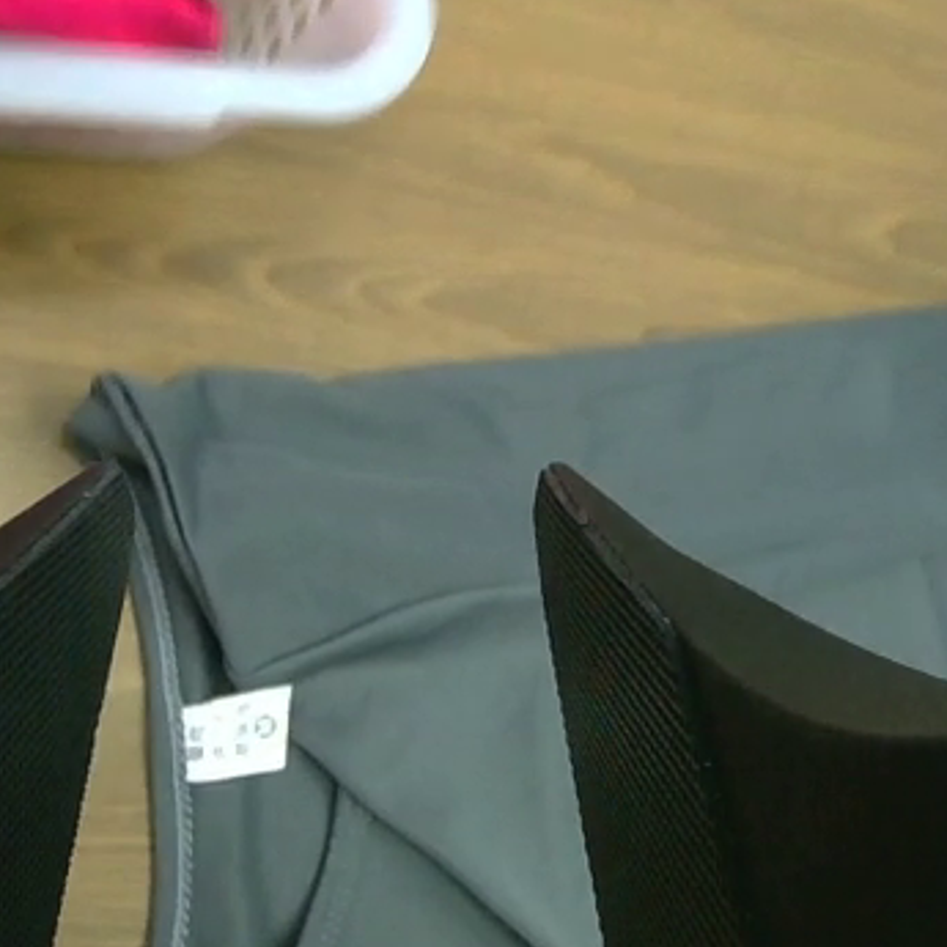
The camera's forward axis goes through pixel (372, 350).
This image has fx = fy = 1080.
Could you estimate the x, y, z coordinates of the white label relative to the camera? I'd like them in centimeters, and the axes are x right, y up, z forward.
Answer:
(-3.9, -11.0, 30.6)
